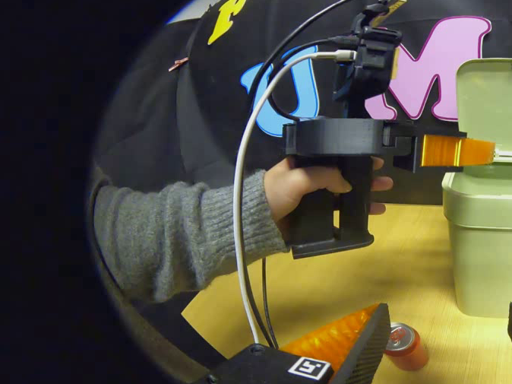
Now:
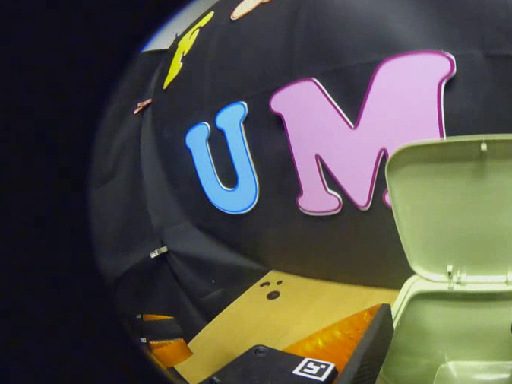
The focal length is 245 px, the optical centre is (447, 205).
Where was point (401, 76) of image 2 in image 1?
[452, 30]
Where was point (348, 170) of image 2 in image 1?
[406, 91]
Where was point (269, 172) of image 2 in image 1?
[331, 97]
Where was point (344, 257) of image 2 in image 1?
[386, 170]
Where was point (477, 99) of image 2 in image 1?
[504, 48]
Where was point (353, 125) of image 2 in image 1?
[415, 58]
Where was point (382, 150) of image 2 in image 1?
[435, 76]
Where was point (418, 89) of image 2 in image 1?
[464, 39]
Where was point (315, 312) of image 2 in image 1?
hidden
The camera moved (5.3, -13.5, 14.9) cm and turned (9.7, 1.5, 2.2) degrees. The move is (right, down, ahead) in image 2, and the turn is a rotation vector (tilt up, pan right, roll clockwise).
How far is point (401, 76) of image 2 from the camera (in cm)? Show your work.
Match in image 1: (452, 30)
Lens distortion: too large to triangulate
Depth by eye ≈ 30.7 cm
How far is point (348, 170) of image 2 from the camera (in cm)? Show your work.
Match in image 1: (406, 91)
Lens distortion: too large to triangulate
Depth by eye ≈ 39.9 cm
